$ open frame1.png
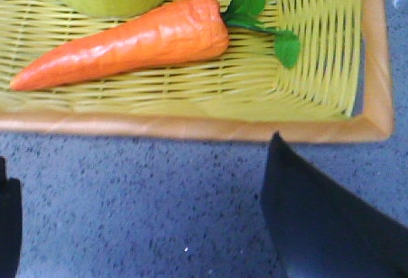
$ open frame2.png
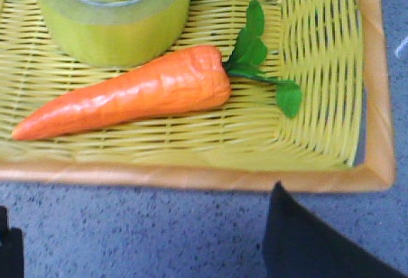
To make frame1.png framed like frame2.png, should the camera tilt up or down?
Up
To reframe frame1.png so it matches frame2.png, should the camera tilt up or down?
Up
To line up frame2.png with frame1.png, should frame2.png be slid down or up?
Up
